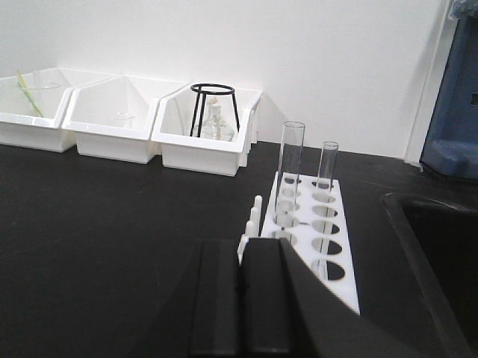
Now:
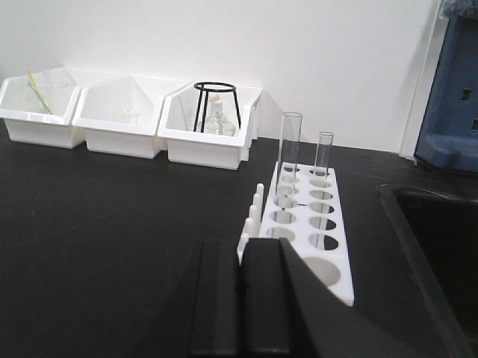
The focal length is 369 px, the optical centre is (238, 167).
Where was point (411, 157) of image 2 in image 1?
[417, 164]
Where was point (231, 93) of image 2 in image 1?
[230, 96]
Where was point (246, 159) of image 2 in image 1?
[245, 165]
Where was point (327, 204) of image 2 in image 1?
[330, 222]
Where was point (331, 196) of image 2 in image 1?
[335, 212]
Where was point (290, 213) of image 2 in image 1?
[291, 234]
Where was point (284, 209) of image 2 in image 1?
[283, 228]
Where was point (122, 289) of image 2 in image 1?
[105, 312]
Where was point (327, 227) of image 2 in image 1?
[329, 251]
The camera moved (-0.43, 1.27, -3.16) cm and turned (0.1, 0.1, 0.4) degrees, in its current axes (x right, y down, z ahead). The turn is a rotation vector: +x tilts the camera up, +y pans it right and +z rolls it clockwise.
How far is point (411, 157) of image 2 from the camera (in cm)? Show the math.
In image 1: (417, 164)
Lens distortion: small
With the camera's turn undone = (417, 164) rotated by (-0.1, -0.1, -0.4) degrees = (416, 163)
Parallax in y = 163 − 157 = 6 px, too small to triangulate
Estimated depth ≈ 77.7 cm
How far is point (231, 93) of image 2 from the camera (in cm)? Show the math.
In image 1: (230, 96)
Lens distortion: small
With the camera's turn undone = (230, 96) rotated by (-0.1, -0.1, -0.4) degrees = (229, 97)
Parallax in y = 97 − 93 = 4 px, too small to triangulate
Estimated depth ≈ 71.4 cm
